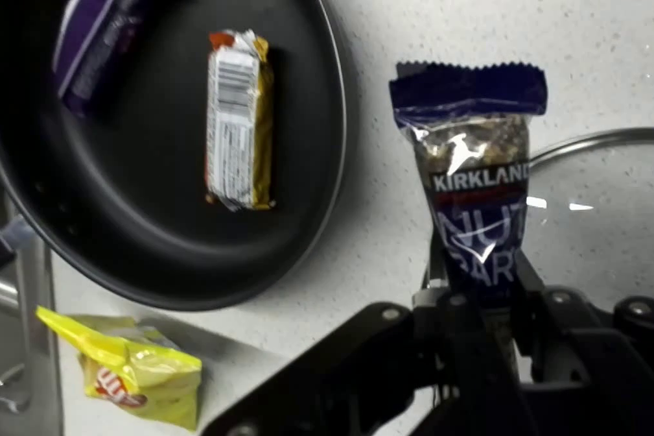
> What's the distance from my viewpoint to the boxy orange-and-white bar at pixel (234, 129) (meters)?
0.312
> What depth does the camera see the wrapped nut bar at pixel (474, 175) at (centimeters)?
13.3
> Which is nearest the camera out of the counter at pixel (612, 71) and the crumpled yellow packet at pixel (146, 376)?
counter
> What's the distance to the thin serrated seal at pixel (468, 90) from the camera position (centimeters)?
12.9
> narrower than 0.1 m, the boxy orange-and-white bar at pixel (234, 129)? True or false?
True
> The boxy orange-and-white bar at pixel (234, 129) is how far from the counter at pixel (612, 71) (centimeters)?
23.8
